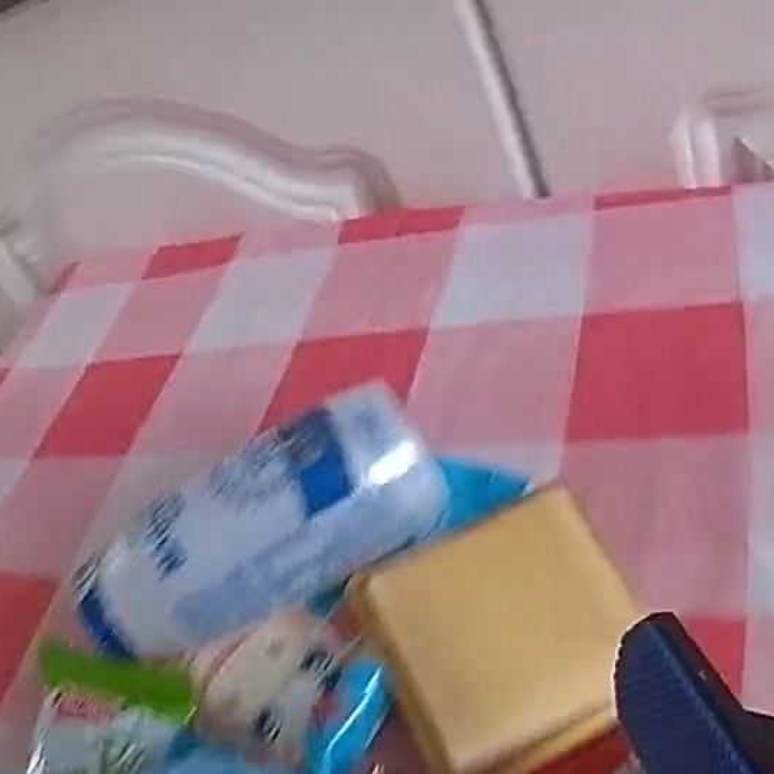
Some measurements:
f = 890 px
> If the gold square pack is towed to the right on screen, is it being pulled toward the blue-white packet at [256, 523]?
No
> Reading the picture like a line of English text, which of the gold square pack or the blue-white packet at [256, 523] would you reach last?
The gold square pack
